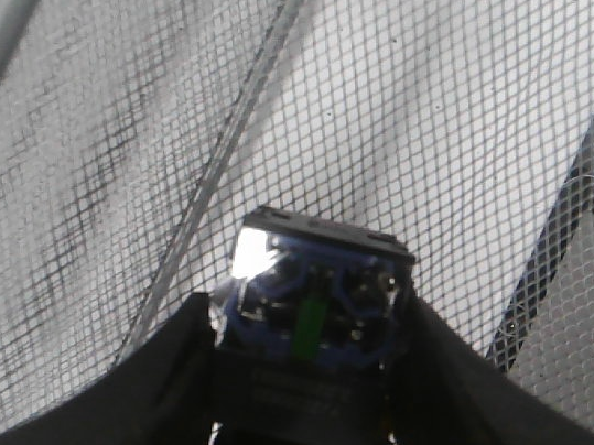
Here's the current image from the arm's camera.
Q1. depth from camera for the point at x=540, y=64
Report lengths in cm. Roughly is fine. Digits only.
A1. 23

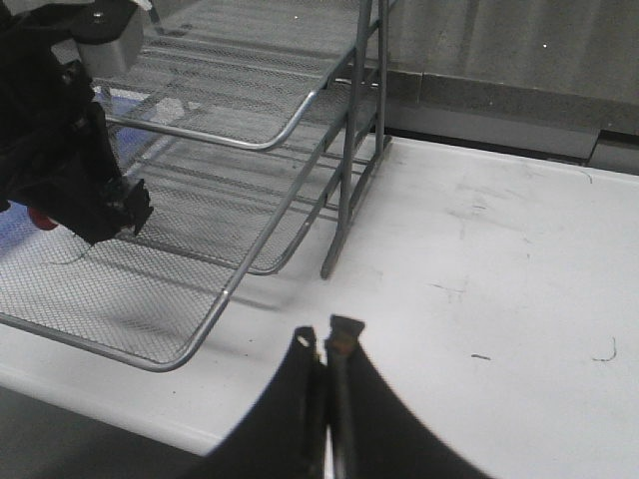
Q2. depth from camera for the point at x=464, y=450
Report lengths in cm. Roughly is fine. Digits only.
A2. 33

